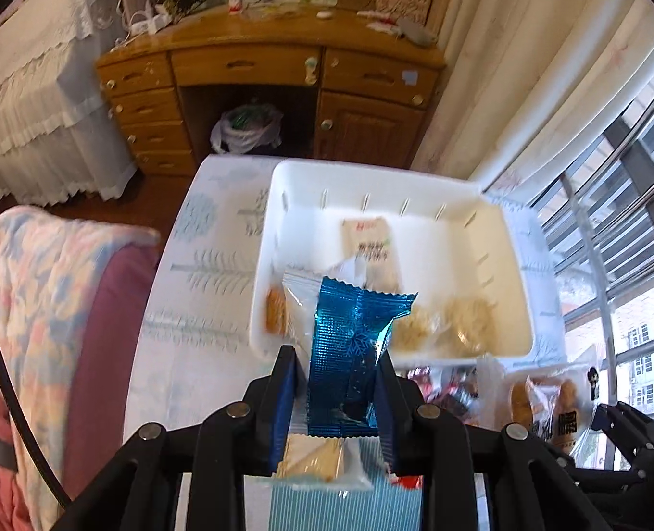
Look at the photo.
Q1. is the camera less than 20 cm away from the point at x=541, y=346
A1. no

Q2. How far does the point at x=410, y=178 lie from the point of view of this shot in centimeters?
A2. 36.9

Q3. Distance, the point at x=380, y=320 to the point at x=359, y=387 in centimeters?
A3. 2.6

Q4. Checking: how far is the point at x=359, y=387 from my camera right now in centimeters?
A4. 10.3

Q5. Less than 80 cm between the lens and the point at x=403, y=291?
A5. yes

Q6. The point at x=294, y=229 is it farther from camera than the point at x=380, y=320?
A6. yes

Q7. Tell me the distance from the camera to the point at x=202, y=228. Report lengths in centimeters.
A7. 39.9

Q8. How far are the point at x=403, y=291 and the point at x=410, y=178 from each other in centimeters?
A8. 15.1

